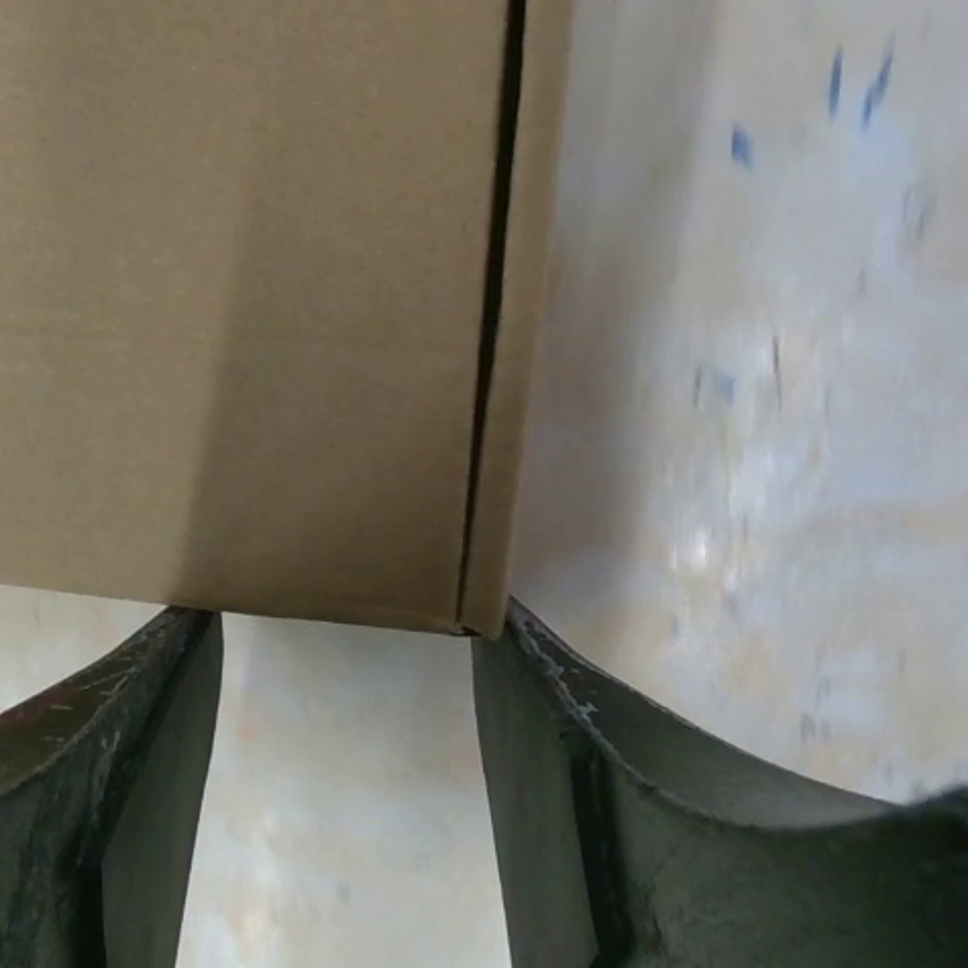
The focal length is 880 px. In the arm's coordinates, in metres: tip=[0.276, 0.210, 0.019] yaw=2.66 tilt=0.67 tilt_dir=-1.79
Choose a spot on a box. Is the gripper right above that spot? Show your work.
Box: at (23, 284)
Going straight down, the gripper lands at: (354, 592)
Gap right in the image ≈ -0.040 m
Gap up in the image ≈ 0.053 m
Image right, in the arm's axes = (cos(yaw), sin(yaw)) = (cos(2.66), sin(2.66)) = (-0.886, 0.463)
Image up, in the arm's axes = (-sin(yaw), cos(yaw)) = (-0.463, -0.886)
Move = gap right · image right + gap up · image up = -0.040 · (-0.886, 0.463) + 0.053 · (-0.463, -0.886) = (0.011, -0.065) m
New position = tip + move = (0.276, 0.210) + (0.011, -0.065) = (0.287, 0.145) m
Length of the move = √(0.011² + (-0.065)²) = 0.066 m
Lined up (within 0.02 m)? 0.066 ≥ 0.02, so no
